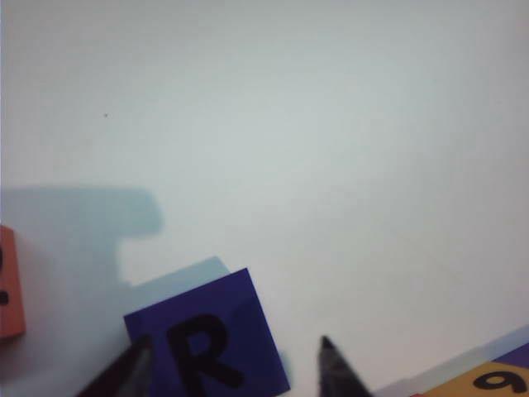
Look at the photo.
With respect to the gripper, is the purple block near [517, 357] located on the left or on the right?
Right
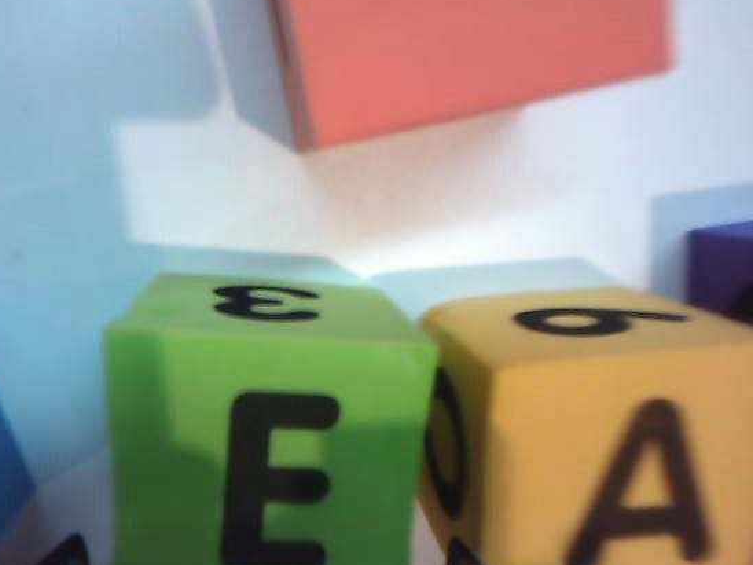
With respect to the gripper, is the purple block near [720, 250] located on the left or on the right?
Right
